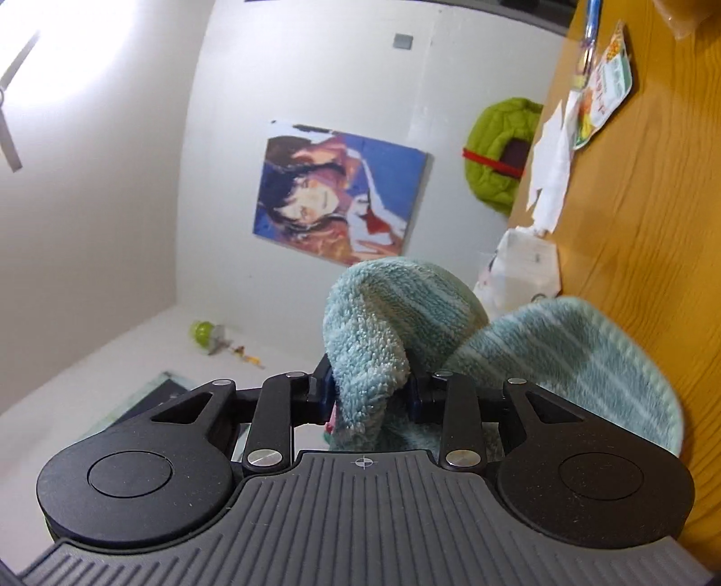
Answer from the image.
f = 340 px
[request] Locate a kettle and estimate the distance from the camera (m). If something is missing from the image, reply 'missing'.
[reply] missing
[request] How far would I have to move to get from the spot at pixel (458, 118) to the spot at pixel (625, 241) in a straight line in m?
[reply] 1.45
[request] Which is the closer of the two, the fluffy blue striped cloth located at (374, 334) or the spot at pixel (210, 231)? If something is missing from the image, reply 'missing'.
[reply] fluffy blue striped cloth located at (374, 334)
